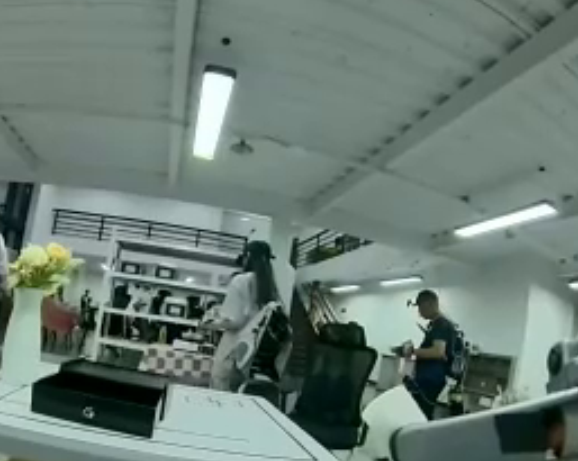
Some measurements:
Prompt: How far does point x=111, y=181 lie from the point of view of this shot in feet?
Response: 13.6

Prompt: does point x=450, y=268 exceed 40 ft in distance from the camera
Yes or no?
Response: No

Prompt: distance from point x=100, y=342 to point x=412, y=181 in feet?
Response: 12.9

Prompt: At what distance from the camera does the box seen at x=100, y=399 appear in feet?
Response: 1.5

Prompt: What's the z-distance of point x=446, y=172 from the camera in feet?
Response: 12.4

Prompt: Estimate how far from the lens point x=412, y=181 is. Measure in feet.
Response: 12.8

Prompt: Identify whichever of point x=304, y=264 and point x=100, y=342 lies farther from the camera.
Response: point x=304, y=264

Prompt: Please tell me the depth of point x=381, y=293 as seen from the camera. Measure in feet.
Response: 17.9

